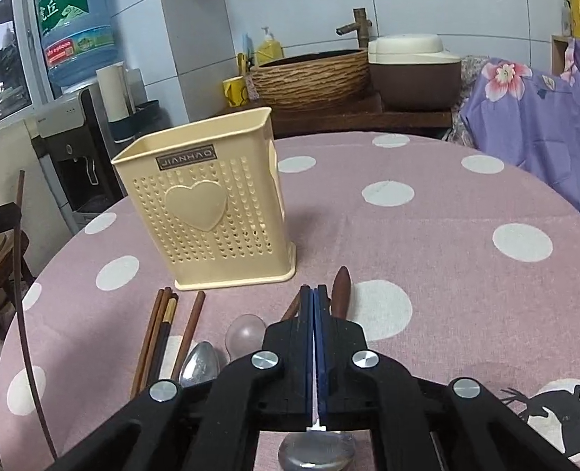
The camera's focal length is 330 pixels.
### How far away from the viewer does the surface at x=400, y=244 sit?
Its depth is about 13.0 inches.

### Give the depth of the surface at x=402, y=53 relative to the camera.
Around 24.1 inches.

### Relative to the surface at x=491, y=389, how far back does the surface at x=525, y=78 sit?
That's about 14.4 inches.

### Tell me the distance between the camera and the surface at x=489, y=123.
That's 24.3 inches.

